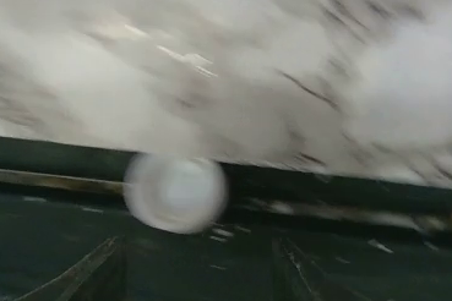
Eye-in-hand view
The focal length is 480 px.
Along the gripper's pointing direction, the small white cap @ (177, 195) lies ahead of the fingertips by 2.3 cm.
